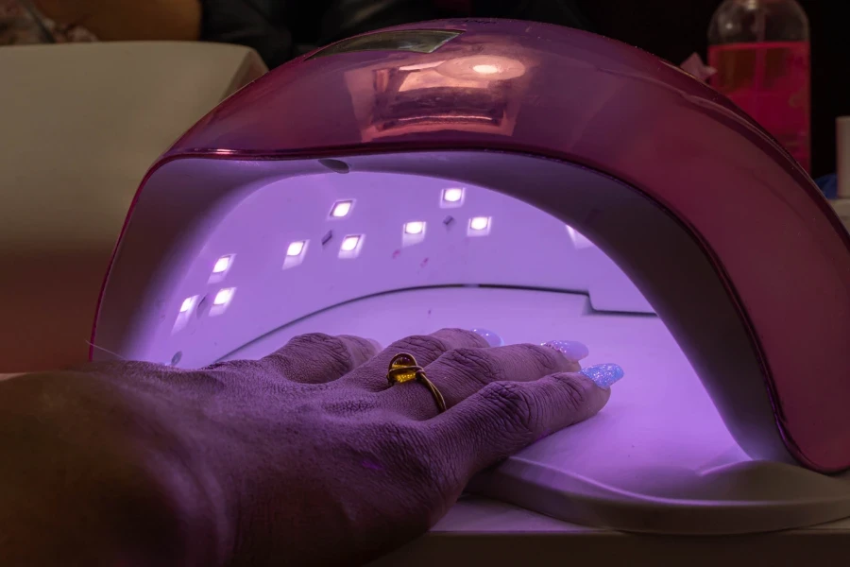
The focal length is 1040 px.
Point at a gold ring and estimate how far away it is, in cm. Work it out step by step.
Position in the image: (411, 373)
Endpoints: (392, 359), (445, 403)
Span in pixels = √((445 - 392)² + (403 - 359)²) = 69 px
Physical span ≈ 2.2 cm
Distance = focal length × physical span / span in pixels = 1040 × 2.2 / 69 = 33.2 cm
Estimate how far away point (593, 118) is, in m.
0.294
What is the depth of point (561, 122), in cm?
29.2
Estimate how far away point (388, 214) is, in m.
0.482
